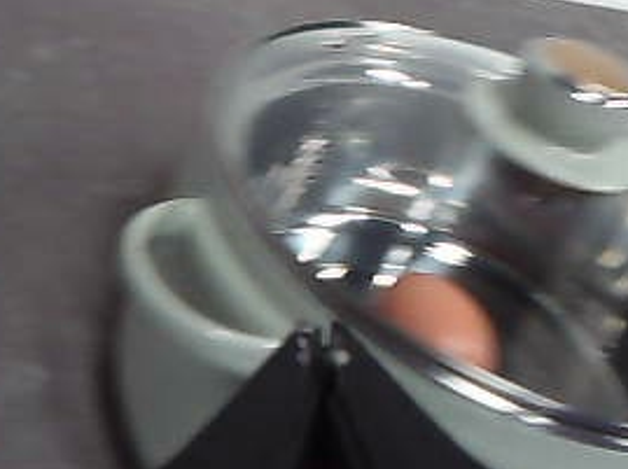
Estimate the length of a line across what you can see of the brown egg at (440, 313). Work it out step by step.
Actual size ≈ 4.8 cm
Opposite edges: (390, 288), (498, 343)
Size in the image = √((498 - 390)² + (343 - 288)²) = 121 px
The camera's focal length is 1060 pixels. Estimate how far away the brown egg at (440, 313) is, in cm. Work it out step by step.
Distance from the camera = focal length × actual size / size in the image = 1060 × 4.8 / 121 = 42.0 cm
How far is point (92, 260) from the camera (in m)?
0.498
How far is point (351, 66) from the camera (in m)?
0.444
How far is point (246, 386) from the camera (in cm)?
11.0
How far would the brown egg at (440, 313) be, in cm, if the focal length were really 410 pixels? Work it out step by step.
Distance from the camera = focal length × actual size / size in the image = 410 × 4.8 / 121 = 16.3 cm
